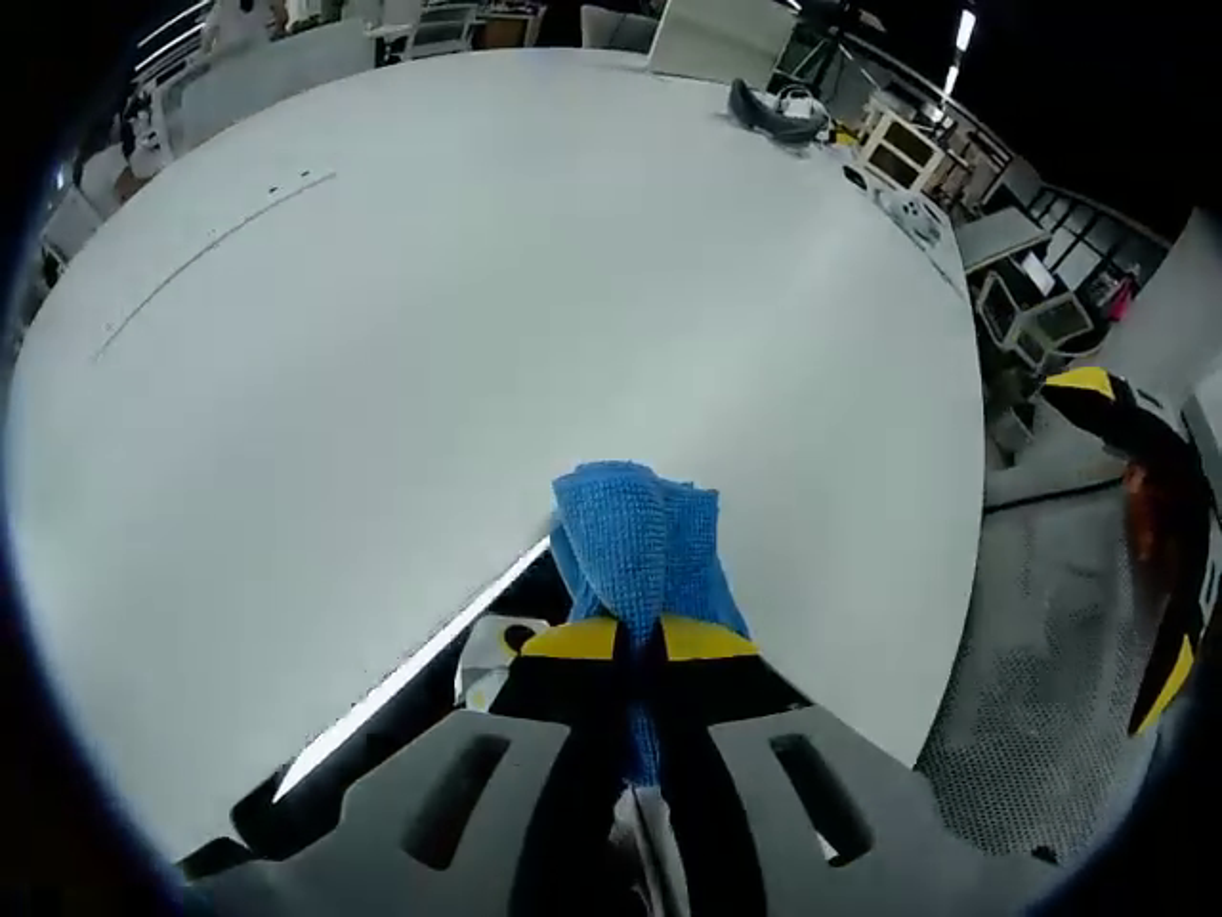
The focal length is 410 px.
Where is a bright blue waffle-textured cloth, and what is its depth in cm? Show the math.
Location: (634, 533)
Edge pixels: (636, 464), (653, 626)
Apparent size = √((653 - 636)² + (626 - 464)²) = 163 px
Actual size ≈ 5.0 cm
Distance = focal length × actual size / apparent size = 410 × 5.0 / 163 = 12.6 cm
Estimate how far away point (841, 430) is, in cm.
21.2
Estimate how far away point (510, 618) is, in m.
0.121
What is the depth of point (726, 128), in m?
0.488
